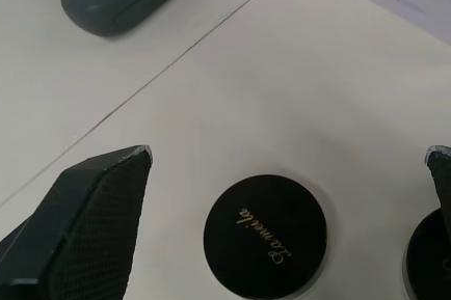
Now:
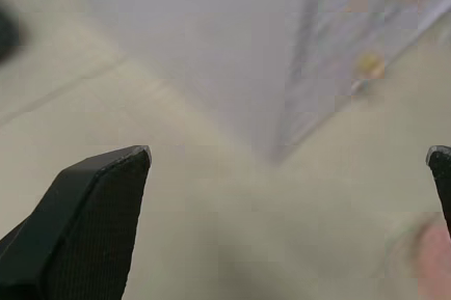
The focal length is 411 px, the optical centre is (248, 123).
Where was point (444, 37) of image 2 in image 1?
out of view
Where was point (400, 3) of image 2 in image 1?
out of view
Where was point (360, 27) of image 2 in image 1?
out of view
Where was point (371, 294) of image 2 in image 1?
out of view
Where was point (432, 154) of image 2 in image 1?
on the gripper
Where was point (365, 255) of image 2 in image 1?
out of view
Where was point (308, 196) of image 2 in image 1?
out of view
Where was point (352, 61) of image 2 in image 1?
out of view
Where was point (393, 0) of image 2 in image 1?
out of view
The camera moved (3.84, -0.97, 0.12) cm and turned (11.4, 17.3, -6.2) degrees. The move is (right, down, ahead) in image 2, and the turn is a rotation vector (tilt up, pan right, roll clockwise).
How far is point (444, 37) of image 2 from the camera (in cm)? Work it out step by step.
Match in image 1: out of view, so can't triangulate
Depth by eye ~ 34.1 cm
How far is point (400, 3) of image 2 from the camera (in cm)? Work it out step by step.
Match in image 1: out of view, so can't triangulate
Depth by eye ~ 24.5 cm
